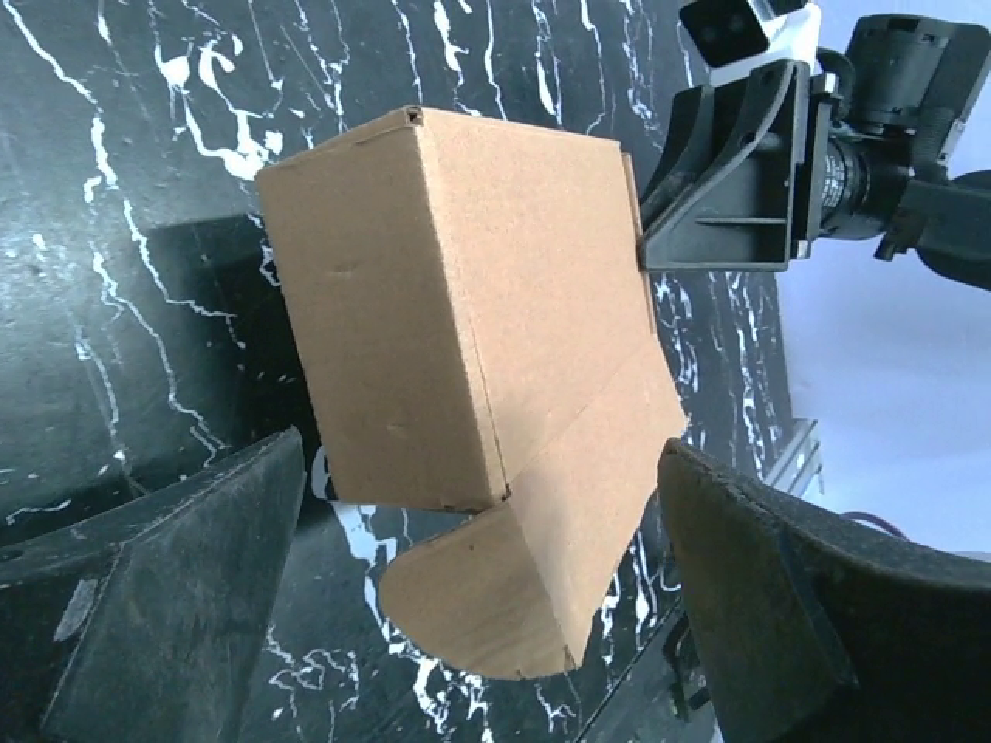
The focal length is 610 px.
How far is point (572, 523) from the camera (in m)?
0.167
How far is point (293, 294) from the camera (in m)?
0.149
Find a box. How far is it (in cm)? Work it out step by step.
Pixel: (466, 290)
Endpoints: (425, 108), (567, 669)
Apparent size = √((567 - 425)² + (669 - 108)²) = 579 px
Physical size ≈ 13.5 cm
Depth = focal length × physical size / apparent size = 610 × 13.5 / 579 = 14.2 cm
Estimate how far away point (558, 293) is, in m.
0.188
